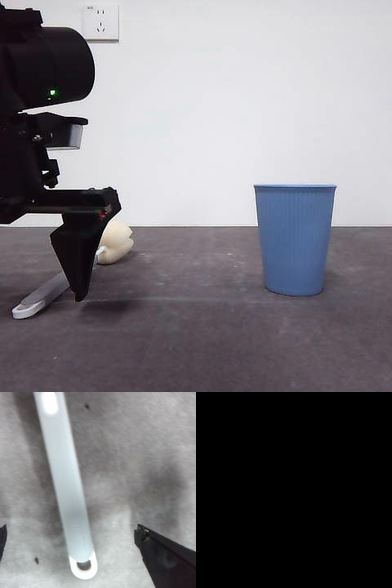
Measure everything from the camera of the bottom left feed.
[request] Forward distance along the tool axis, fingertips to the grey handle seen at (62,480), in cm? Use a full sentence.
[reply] Along where the gripper points, the separation between its tips and the grey handle seen at (62,480) is 1.0 cm.
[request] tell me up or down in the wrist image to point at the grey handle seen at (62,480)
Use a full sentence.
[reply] Judging by the wrist camera, the tool tip reaches alignment with the grey handle seen at (62,480) by moving up.
